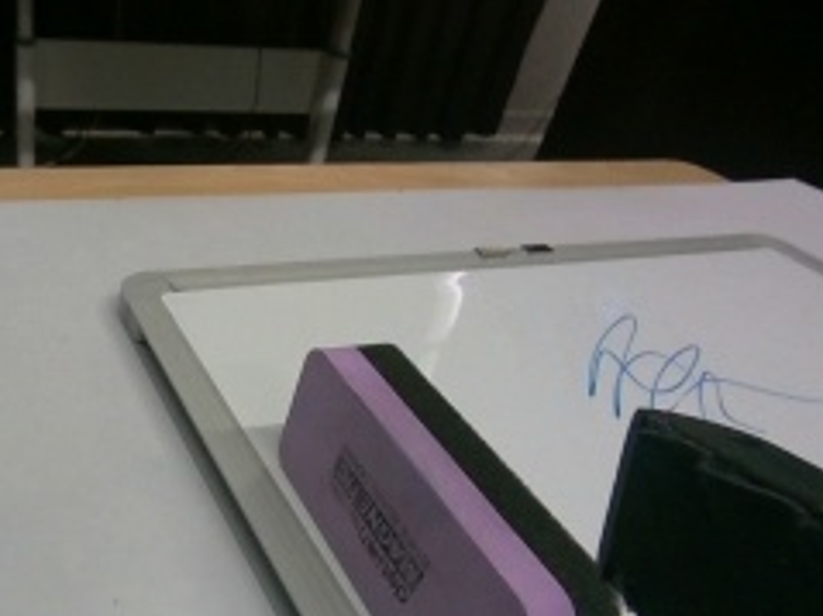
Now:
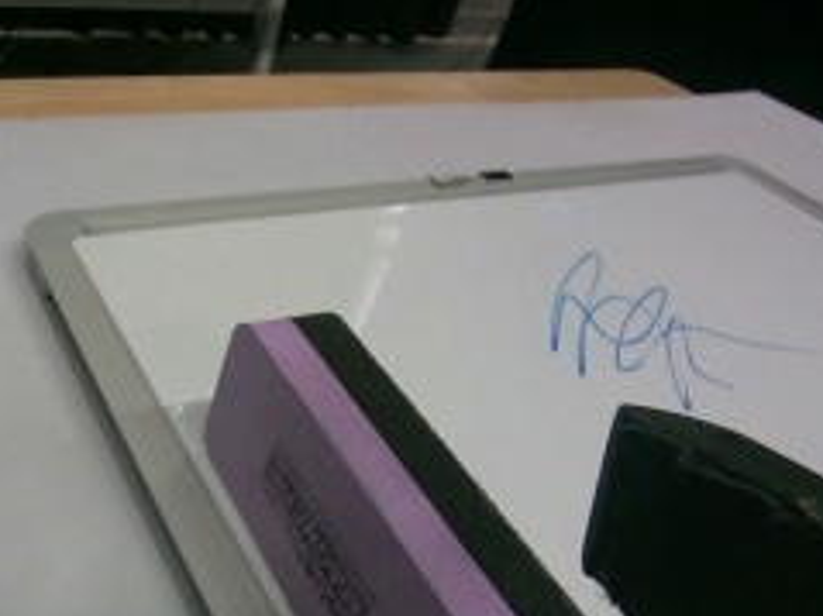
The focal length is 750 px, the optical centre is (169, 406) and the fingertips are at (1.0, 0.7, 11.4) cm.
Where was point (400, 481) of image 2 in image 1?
[448, 467]
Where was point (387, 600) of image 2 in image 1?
[438, 563]
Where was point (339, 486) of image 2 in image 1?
[397, 473]
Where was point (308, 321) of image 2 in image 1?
[371, 349]
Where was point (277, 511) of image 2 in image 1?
[343, 504]
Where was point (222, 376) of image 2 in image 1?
[296, 394]
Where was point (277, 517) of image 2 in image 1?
[343, 509]
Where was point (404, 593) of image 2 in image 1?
[452, 552]
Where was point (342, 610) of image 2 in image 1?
[400, 580]
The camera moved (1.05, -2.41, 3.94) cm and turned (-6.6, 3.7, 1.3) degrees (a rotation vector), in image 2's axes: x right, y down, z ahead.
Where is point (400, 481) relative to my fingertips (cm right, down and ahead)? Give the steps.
Match in image 1: (448, 467)
Lens distortion: small
Without the rotation = (448, 467) rotated by (6.6, -3.7, -1.3) degrees = (394, 374)
Parallax in y = 374 - 481 = -107 px
Pixels from centre = 374 - 406 = -32 px
Depth = (focal length * move down - pixels from centre * move ahead) / parallax = (750 * (-2.41) - (-32) * 3.94) / (-107) = (-1807.5 - (-126.08)) / (-107) = -1681.42 / (-107) = 15.7 cm
Right of the camera = (x - centre x) * depth / focal length = (400 - 169) * 15.7 / 750 = 4.8 cm
Down from the camera = (y - centre y) * depth / focal length = (481 - 406) * 15.7 / 750 = 1.6 cm
From the fingertips = (right, down, depth) - fingertips = (4.8, 1.6, 15.7) - (1.0, 0.7, 11.4) = (3.8, 0.9, 4.3) cm
Between the fingers? no
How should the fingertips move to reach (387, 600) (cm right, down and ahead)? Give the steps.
Match in image 1: (438, 563)
Lens distortion: small
Without the rotation = (438, 563) rotated by (6.6, -3.7, -1.3) degrees = (383, 467)
Parallax in y = 467 - 600 = -133 px
Pixels from centre = 467 - 406 = 61 px
Depth = (focal length * move down - pixels from centre * move ahead) / parallax = (750 * (-2.41) - 61 * 3.94) / (-133) = (-1807.5 - 240.34) / (-133) = -2047.84 / (-133) = 15.4 cm
Right of the camera = (x - centre x) * depth / focal length = (387 - 169) * 15.4 / 750 = 4.5 cm
Down from the camera = (y - centre y) * depth / focal length = (600 - 406) * 15.4 / 750 = 4.0 cm
From the fingertips = (right, down, depth) - fingertips = (4.5, 4.0, 15.4) - (1.0, 0.7, 11.4) = (3.5, 3.3, 4.0) cm
Between the fingers? no
